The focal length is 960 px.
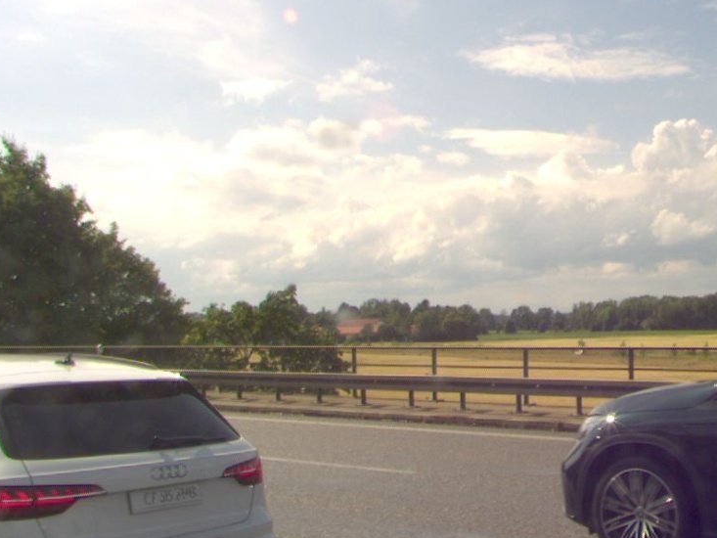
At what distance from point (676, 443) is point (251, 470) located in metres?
2.52

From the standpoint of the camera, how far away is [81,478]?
4572 millimetres

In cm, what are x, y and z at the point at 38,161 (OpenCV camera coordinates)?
(-1213, -395, 4171)

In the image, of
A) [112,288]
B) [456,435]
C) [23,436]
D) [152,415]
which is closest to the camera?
[23,436]

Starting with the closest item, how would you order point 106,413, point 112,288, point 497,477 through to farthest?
point 106,413 → point 497,477 → point 112,288

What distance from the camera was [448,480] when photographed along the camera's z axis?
10074mm

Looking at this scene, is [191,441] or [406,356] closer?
[191,441]

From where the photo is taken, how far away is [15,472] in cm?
460

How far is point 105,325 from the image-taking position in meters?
42.0

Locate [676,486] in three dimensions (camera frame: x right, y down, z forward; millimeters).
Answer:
(1958, 1300, 5661)

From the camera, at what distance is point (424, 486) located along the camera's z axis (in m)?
9.83

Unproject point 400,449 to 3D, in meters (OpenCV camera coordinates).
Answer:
(0.58, 2.35, 13.12)

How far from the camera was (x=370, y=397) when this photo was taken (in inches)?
842

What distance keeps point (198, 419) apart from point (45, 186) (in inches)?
1452

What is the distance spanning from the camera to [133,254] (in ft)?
143

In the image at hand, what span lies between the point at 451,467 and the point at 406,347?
30.8 ft

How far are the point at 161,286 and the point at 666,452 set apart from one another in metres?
38.8

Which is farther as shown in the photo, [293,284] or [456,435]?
[293,284]

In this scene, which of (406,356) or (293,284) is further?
(293,284)

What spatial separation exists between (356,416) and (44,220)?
80.5 feet

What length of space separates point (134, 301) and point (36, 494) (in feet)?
128

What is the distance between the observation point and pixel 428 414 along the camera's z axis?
1795 centimetres

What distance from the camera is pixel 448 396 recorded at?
19.7m
